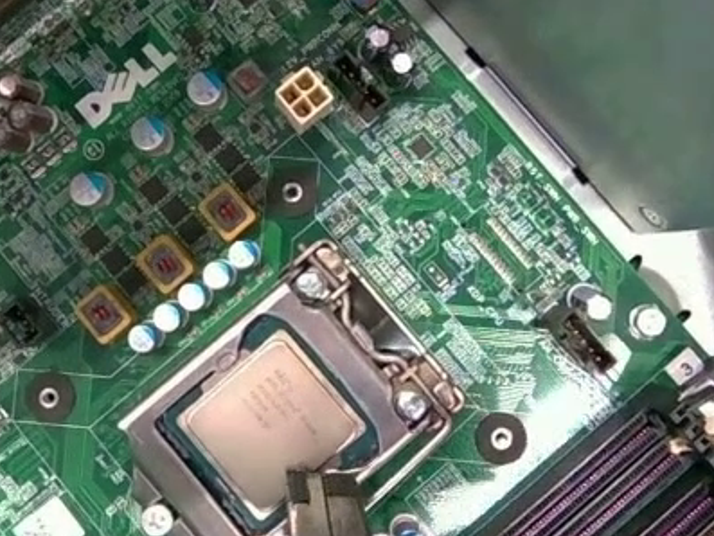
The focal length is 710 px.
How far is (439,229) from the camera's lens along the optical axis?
0.172 meters

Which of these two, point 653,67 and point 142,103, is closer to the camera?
point 653,67

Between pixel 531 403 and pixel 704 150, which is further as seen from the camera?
pixel 531 403

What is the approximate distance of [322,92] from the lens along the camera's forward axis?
16.0 centimetres

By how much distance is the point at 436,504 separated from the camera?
172 mm

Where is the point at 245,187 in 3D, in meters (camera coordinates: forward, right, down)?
(0.167, -0.027, -0.019)

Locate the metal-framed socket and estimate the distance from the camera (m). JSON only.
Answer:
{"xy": [396, 355], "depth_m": 0.167}

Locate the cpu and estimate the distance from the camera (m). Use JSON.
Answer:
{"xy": [267, 412], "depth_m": 0.161}

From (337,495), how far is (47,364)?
0.249 feet

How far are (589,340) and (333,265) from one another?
0.195 ft

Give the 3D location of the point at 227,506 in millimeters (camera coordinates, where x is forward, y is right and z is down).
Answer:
(163, -30, 54)

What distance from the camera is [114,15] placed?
165mm

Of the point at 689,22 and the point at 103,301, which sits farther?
the point at 103,301

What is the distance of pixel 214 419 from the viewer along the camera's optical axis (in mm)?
160

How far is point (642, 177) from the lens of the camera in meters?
0.160

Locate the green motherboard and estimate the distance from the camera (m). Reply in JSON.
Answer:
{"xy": [245, 178], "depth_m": 0.167}

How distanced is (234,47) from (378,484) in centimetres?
10.9

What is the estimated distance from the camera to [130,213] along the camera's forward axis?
6.50 inches

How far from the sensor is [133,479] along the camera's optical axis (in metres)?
0.163

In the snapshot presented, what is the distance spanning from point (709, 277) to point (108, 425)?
5.96 inches
